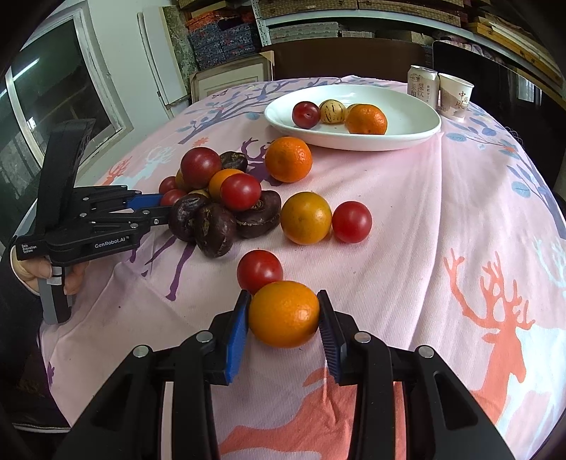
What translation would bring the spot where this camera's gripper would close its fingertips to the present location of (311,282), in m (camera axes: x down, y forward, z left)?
(-0.009, 0.011, -0.016)

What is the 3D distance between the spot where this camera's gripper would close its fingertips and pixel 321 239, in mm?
49

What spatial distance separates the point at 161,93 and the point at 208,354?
1623 millimetres

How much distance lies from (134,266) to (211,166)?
0.126 m

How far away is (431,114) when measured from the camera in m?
0.223

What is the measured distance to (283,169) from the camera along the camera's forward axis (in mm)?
189

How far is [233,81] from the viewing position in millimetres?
1051

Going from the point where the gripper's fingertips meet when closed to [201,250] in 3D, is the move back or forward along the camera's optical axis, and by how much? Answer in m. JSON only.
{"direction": "forward", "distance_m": 0.031}

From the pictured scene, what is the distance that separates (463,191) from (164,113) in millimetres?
1622

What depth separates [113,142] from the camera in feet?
3.001

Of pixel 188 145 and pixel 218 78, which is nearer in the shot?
pixel 188 145

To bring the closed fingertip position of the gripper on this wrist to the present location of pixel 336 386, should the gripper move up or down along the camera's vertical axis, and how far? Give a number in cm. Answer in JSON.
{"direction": "down", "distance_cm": 4.1}

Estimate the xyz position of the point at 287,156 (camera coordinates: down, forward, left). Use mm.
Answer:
(-75, 183, -3)

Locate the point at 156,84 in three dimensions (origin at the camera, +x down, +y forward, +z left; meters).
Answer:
(-1.034, 0.971, 0.843)

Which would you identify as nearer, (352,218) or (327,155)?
(352,218)

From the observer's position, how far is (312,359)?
0.108 m

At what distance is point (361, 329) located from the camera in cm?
11.3

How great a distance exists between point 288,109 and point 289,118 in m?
0.026

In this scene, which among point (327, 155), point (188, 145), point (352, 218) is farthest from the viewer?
point (188, 145)

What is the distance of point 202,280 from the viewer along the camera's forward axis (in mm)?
157

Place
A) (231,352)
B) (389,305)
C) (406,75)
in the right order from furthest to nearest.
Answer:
(406,75)
(389,305)
(231,352)

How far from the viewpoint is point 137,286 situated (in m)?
0.162

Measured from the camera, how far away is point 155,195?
20.6 cm

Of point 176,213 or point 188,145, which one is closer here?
point 176,213

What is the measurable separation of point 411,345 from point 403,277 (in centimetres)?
4.6

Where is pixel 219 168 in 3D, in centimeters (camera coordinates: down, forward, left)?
(-6.9, 19.3, 6.2)

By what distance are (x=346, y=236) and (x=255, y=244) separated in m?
0.070
